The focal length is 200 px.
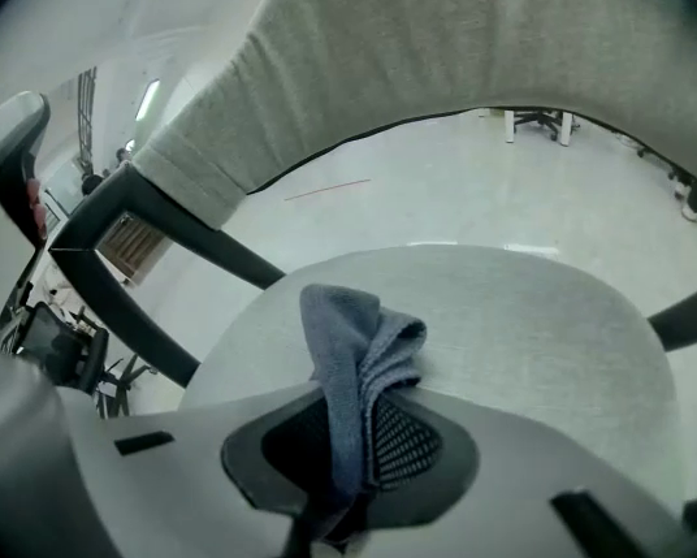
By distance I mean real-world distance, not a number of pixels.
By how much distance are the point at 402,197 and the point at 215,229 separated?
109.4 cm

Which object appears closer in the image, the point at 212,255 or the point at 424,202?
the point at 212,255

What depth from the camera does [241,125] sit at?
15.9cm

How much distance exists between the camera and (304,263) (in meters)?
1.031

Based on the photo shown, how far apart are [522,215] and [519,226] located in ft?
0.306

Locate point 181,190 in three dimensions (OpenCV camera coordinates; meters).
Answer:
(-0.166, -0.089, 0.152)

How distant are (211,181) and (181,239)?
0.069 m

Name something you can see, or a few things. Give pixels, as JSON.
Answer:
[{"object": "dark blue cloth", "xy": [351, 347]}]

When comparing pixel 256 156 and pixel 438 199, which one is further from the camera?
pixel 438 199

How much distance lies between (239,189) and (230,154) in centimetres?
3.9

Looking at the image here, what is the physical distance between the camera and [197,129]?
0.456 ft

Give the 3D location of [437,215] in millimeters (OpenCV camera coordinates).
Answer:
(430, -312, 879)

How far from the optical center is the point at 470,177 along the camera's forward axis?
0.988 meters

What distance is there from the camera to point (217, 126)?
0.148 m

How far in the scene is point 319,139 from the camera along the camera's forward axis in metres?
0.193

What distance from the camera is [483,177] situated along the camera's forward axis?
95.0cm

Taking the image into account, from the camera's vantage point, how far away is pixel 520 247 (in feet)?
2.006
